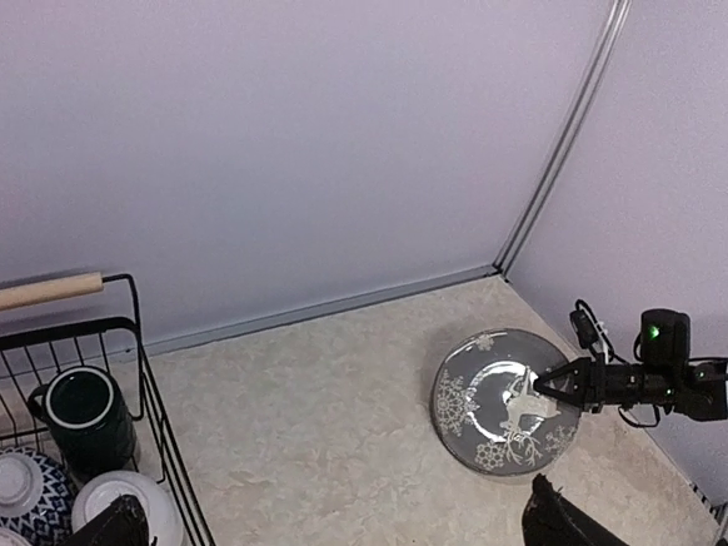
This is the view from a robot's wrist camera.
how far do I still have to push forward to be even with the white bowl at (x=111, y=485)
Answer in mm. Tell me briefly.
Roughly 174 millimetres ahead of the tips.
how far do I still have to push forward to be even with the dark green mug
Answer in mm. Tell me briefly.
Roughly 216 millimetres ahead of the tips.
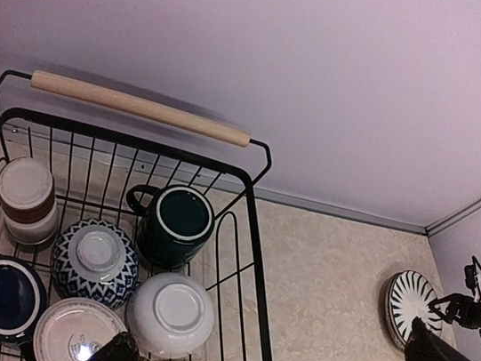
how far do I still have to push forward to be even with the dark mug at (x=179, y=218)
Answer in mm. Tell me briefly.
Roughly 242 millimetres ahead of the tips.
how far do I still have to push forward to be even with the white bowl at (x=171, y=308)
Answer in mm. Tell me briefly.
Roughly 174 millimetres ahead of the tips.
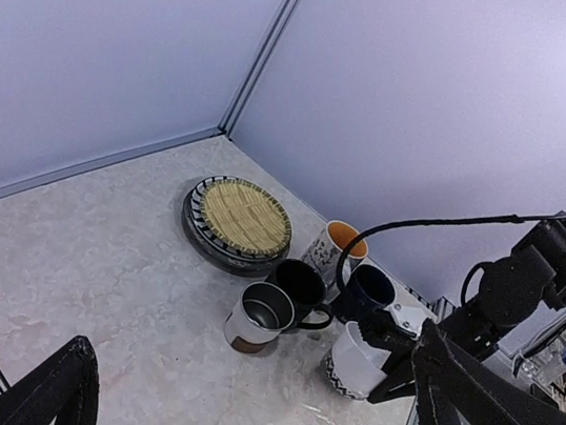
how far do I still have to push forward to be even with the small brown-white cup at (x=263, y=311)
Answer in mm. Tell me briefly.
Roughly 305 millimetres ahead of the tips.
